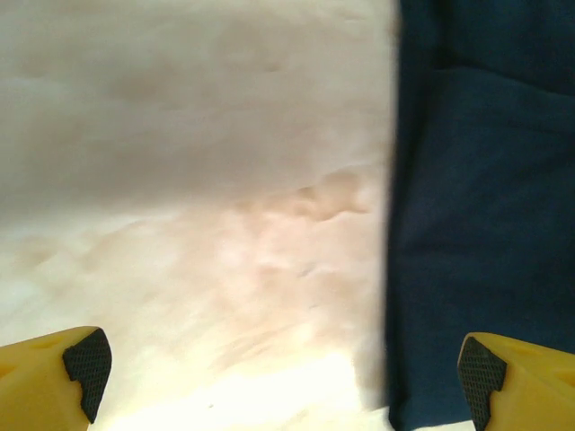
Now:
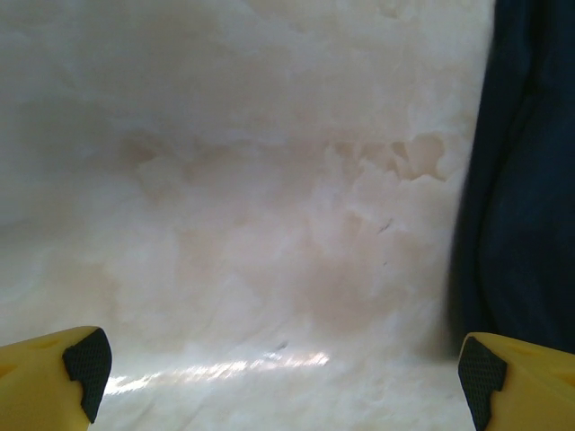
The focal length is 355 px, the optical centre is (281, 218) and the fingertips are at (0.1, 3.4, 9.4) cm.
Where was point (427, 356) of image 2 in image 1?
[377, 388]
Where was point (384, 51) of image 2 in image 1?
[270, 105]
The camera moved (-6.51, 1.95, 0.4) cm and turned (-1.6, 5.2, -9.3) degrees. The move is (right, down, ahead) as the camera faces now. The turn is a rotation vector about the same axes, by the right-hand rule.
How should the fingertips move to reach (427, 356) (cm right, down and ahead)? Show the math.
Match in image 1: (377, 388)
Lens distortion: small
Without the rotation = (377, 388) rotated by (1.6, -5.2, 9.3) degrees = (315, 384)
Shift in x = 315 − 427 = -112 px
Pixels from centre = 315 − 281 = 34 px
Depth = (focal length × move right − pixels from centre × move ahead) / shift = (355 × (-6.51) − 34 × 0.4) / (-112) = (-2311.05 − 13.6) / (-112) = -2324.65 / (-112) = 20.8 cm
Right of the camera = (x − centre x) × depth / focal length = (427 − 281) × 20.8 / 355 = 8.6 cm
Down from the camera = (y − centre y) × depth / focal length = (356 − 218) × 20.8 / 355 = 8.1 cm
From the fingertips = (right, down, depth) − fingertips = (8.6, 8.1, 20.8) − (0.1, 3.4, 9.4) = (8.5, 4.7, 11.4) cm
Between the fingers? no
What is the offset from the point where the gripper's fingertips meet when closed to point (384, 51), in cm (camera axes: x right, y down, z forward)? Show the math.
Match in image 1: (270, 105)
Lens distortion: small
Without the rotation = (270, 105) rotated by (1.6, -5.2, 9.3) degrees = (257, 91)
Shift in x = 257 − 384 = -127 px
Pixels from centre = 257 − 281 = -24 px
Depth = (focal length × move right − pixels from centre × move ahead) / shift = (355 × (-6.51) − (-24) × 0.4) / (-127) = (-2311.05 − (-9.6)) / (-127) = -2301.45 / (-127) = 18.1 cm
Right of the camera = (x − centre x) × depth / focal length = (384 − 281) × 18.1 / 355 = 5.3 cm
Down from the camera = (y − centre y) × depth / focal length = (51 − 218) × 18.1 / 355 = -8.5 cm
From the fingertips = (right, down, depth) − fingertips = (5.3, -8.5, 18.1) − (0.1, 3.4, 9.4) = (5.2, -11.9, 8.7) cm
Between the fingers? no
